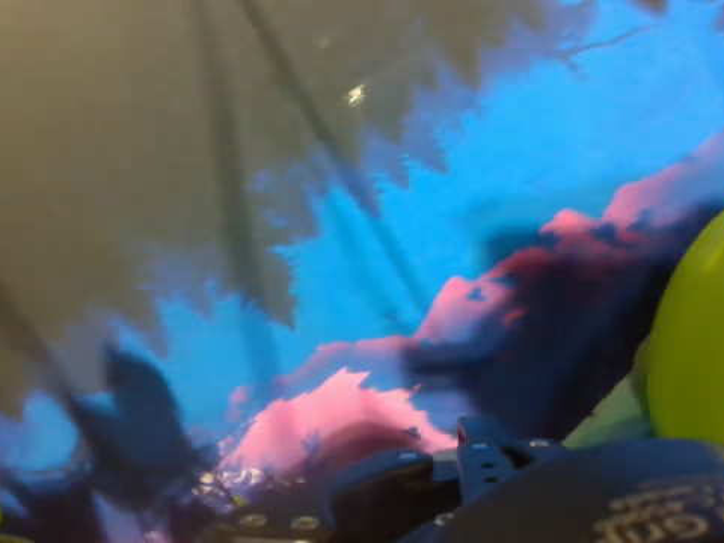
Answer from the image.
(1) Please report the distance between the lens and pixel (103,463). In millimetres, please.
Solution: 453 millimetres
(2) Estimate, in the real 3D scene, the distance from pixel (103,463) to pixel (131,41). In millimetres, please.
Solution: 268 millimetres
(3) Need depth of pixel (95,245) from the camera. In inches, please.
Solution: 16.8 inches
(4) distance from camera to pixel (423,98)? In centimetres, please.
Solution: 40.1 centimetres
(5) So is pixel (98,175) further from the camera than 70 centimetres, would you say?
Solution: No
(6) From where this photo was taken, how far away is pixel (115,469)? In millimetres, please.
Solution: 453 millimetres
